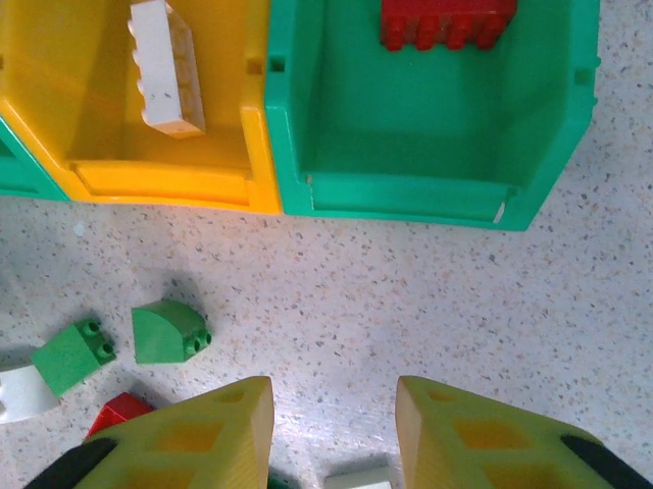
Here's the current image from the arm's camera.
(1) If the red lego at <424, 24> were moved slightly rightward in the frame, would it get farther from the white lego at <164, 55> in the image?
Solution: yes
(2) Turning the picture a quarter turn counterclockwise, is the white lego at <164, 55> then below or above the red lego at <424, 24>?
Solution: below
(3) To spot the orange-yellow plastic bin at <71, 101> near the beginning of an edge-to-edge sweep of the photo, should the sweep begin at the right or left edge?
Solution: left
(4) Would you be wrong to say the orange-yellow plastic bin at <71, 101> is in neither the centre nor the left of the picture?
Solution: yes
